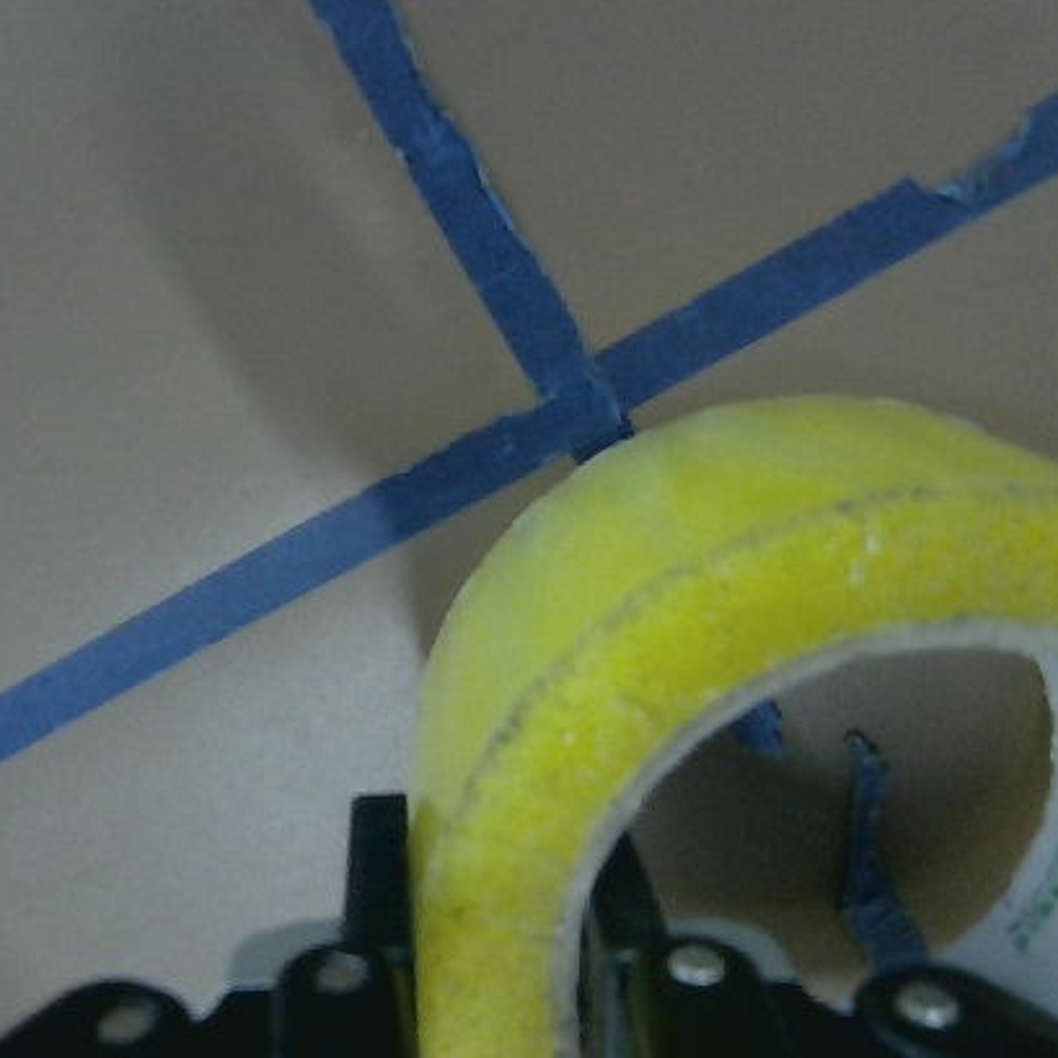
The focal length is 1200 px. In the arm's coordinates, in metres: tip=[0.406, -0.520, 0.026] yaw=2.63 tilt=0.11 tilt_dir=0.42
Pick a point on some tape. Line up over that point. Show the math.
Tape: at (754, 547)
Going straight down, the gripper lands at: (483, 873)
Error right in the picture ≈ 0.027 m
Error up in the picture ≈ 0.053 m
Picture right, in the arm's axes = (cos(yaw), sin(yaw)) = (cos(2.63), sin(2.63)) = (-0.872, 0.490)
Picture up, in the arm's axes = (-sin(yaw), cos(yaw)) = (-0.490, -0.872)
Move = error right × picture right + error up × picture up = 0.027 × (-0.872, 0.490) + 0.053 × (-0.490, -0.872) = (-0.050, -0.033) m
Goal = tip + move = (0.406, -0.520) + (-0.050, -0.033) = (0.356, -0.553) m
Length of the move = √((-0.050)² + (-0.033)²) = 0.060 m
Lined up already (within 0.02 m)? 0.060 ≥ 0.02, so no
